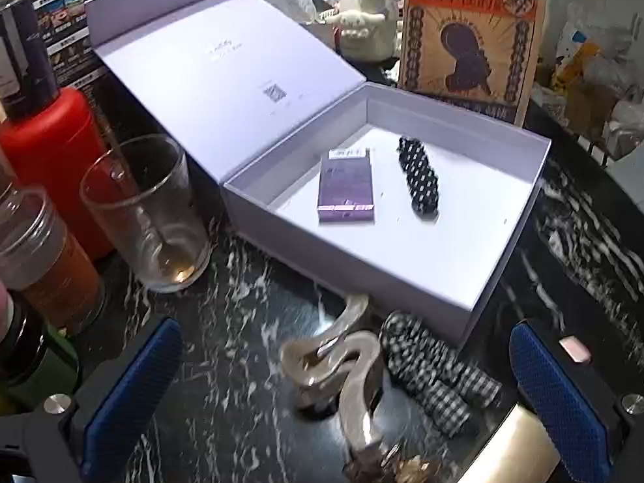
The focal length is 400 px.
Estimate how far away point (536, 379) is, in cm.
9.0
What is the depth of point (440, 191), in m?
0.388
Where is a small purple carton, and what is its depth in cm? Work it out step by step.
Location: (345, 175)
Edges: (319, 184), (371, 184)
Span in pixels = 371 - 319 = 52 px
True span ≈ 5.0 cm
Distance = focal length × true span / span in pixels = 400 × 5.0 / 52 = 38.5 cm
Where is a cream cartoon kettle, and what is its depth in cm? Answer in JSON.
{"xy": [364, 18], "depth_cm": 55.3}
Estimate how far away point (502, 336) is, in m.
0.272
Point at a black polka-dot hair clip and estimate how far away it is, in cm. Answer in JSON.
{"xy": [422, 180], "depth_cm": 36.5}
